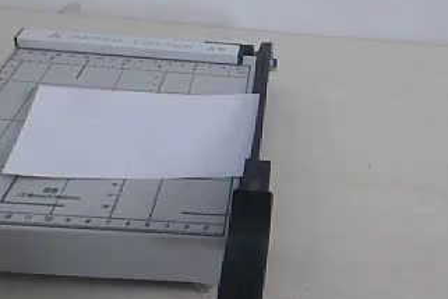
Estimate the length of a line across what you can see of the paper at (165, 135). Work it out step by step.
Physical size ≈ 13.7 cm
Edges: (21, 130), (251, 139)
Size in the image = √((251 - 21)² + (139 - 130)²) = 230 px
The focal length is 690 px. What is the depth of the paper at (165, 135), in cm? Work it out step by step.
Distance from the camera = focal length · physical size / size in the image = 690 · 13.7 / 230 = 41.1 cm
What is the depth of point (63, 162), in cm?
39.3
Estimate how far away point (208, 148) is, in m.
0.42
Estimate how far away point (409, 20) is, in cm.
65.5
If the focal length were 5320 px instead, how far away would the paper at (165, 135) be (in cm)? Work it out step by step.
Distance from the camera = focal length · physical size / size in the image = 5320 · 13.7 / 230 = 316.9 cm
